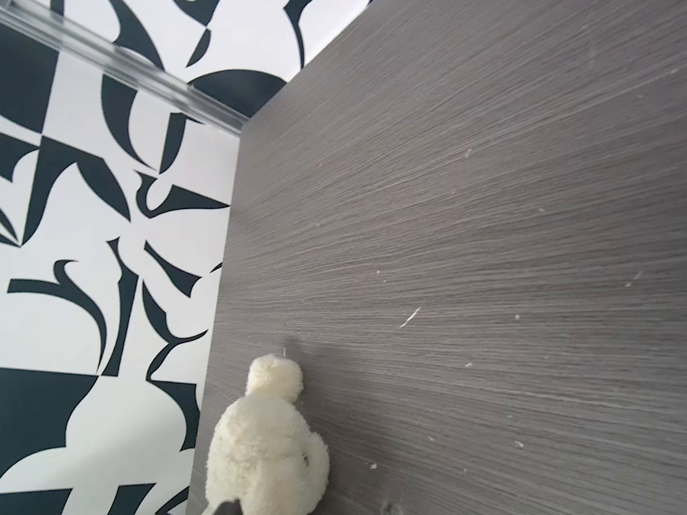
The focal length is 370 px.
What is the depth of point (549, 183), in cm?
22.9
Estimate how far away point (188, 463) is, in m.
0.67
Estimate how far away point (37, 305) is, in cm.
54.5
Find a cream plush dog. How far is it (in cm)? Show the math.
Location: (269, 461)
Edge pixels: (205, 488), (316, 504)
Apparent size = √((316 − 205)² + (504 − 488)²) = 112 px
Physical size ≈ 9.2 cm
Depth = focal length × physical size / apparent size = 370 × 9.2 / 112 = 30.4 cm
